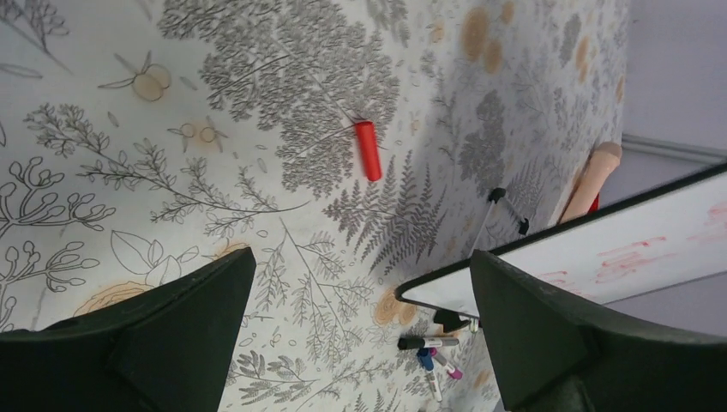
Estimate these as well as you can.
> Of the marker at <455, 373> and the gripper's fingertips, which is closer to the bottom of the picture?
the marker at <455, 373>
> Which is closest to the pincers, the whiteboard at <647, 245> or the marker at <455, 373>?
the whiteboard
